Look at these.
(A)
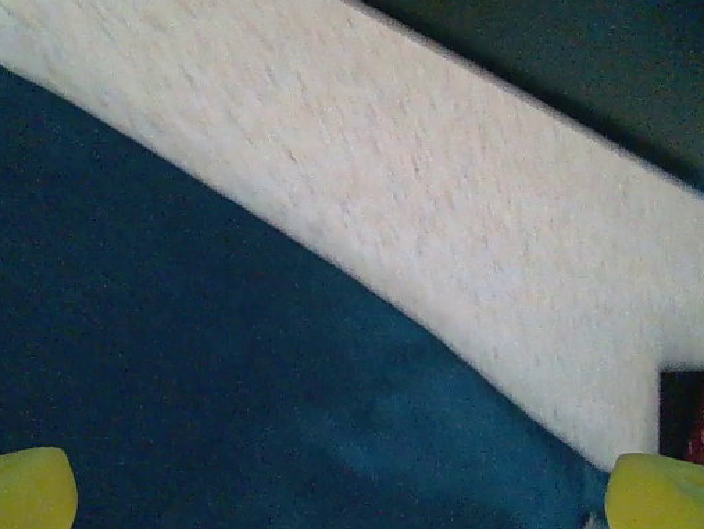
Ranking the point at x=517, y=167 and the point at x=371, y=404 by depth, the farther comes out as the point at x=517, y=167.
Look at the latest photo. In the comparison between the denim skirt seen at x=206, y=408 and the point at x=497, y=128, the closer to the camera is the denim skirt seen at x=206, y=408.
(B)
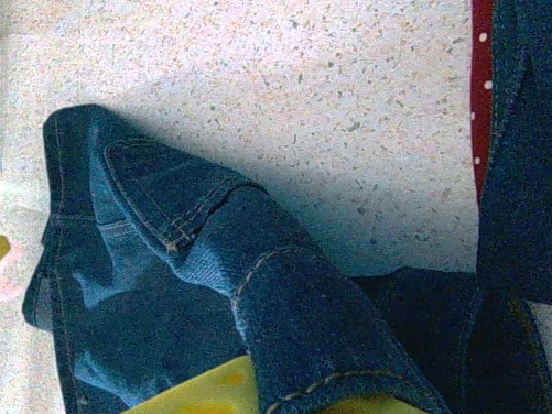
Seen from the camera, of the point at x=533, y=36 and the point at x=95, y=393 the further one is the point at x=95, y=393.
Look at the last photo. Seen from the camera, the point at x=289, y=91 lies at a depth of 25.5 cm.
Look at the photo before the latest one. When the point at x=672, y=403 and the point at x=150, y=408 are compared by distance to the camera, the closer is the point at x=150, y=408.
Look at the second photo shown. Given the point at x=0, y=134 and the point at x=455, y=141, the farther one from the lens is the point at x=0, y=134.
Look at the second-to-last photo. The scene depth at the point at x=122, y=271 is 22.7 cm.
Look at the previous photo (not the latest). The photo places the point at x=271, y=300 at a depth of 26.4 cm.
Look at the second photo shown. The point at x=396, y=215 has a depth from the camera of 21.6 cm.
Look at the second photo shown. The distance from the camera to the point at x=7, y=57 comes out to 50.2 cm.
